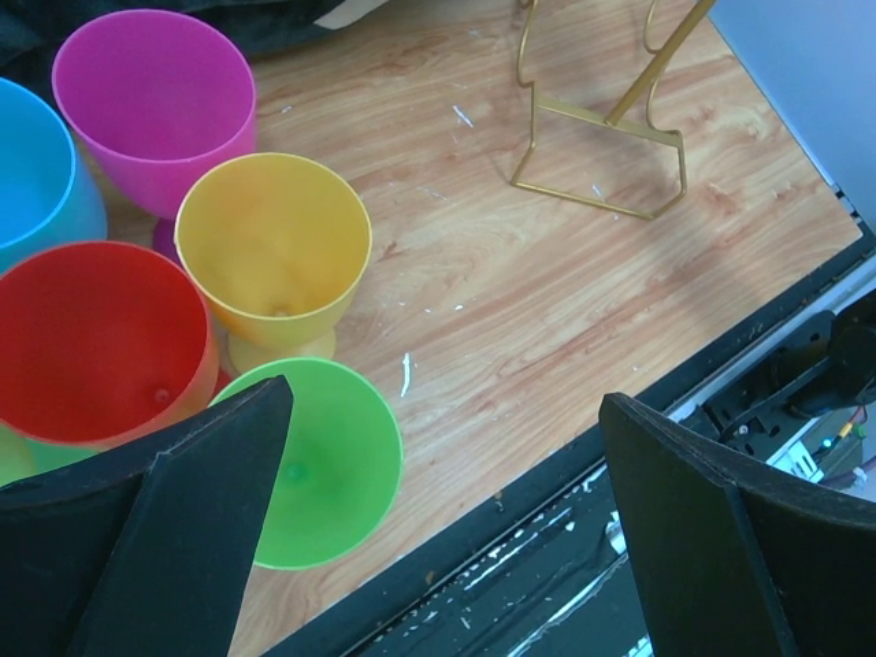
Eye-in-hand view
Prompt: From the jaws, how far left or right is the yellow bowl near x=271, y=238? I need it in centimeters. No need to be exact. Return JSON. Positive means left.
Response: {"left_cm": 10}

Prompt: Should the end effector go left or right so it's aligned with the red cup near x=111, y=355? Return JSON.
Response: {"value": "left"}

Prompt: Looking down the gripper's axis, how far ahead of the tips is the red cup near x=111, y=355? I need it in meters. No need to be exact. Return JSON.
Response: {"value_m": 0.08}

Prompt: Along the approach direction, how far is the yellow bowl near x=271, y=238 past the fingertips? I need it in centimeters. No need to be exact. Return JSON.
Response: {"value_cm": 15}

